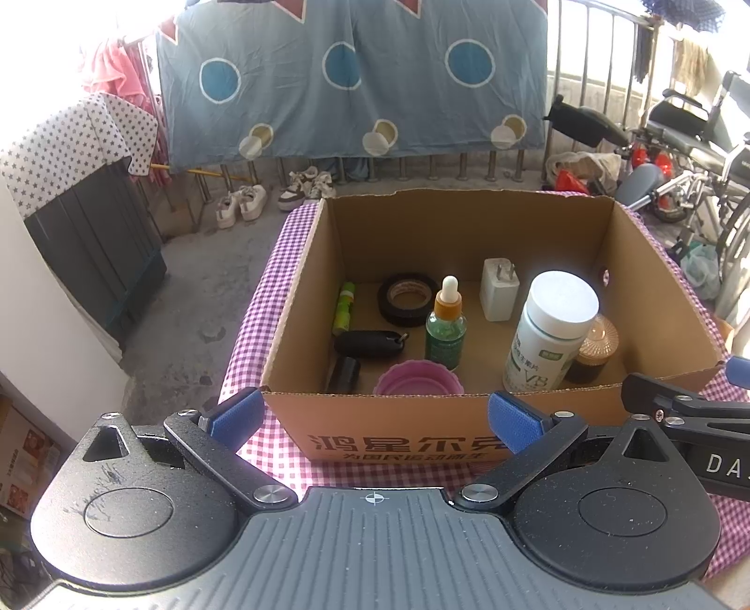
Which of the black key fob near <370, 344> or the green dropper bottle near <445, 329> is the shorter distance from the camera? Closer: the green dropper bottle
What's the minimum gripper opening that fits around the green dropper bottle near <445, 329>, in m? Around 0.031 m across.
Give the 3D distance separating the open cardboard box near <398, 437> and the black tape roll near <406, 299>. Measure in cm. Estimated: 18.0 cm.
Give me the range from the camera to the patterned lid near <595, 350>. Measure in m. Somewhere near 0.252 m.
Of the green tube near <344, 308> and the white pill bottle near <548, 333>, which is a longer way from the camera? the green tube
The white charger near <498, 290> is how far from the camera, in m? I'd say 0.309 m.
